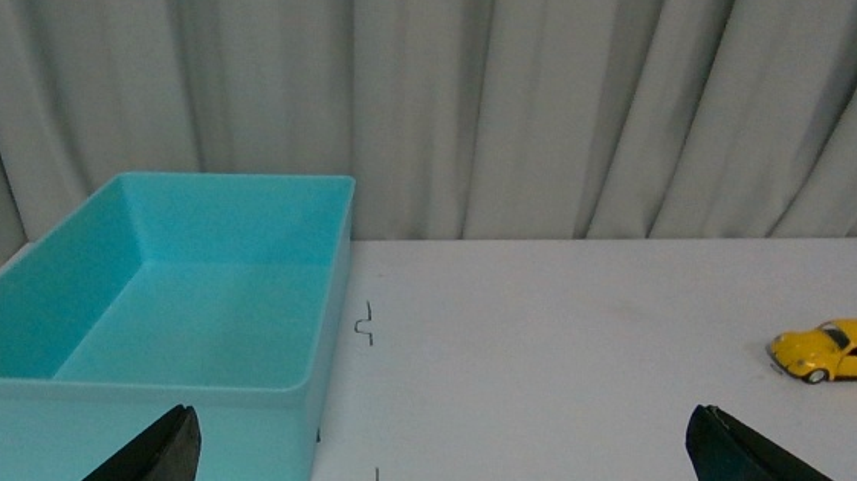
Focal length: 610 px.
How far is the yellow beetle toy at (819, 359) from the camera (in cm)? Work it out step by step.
Physical span ≈ 4.3 cm
Edges: (818, 327), (821, 380)
Span in pixels = √((821 − 818)² + (380 − 327)²) = 53 px
Distance = focal length × physical span ÷ span in pixels = 610 × 4.3 ÷ 53 = 49.5 cm
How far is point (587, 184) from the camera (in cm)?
63.5
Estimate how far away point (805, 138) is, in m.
0.61
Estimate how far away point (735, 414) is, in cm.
47.0
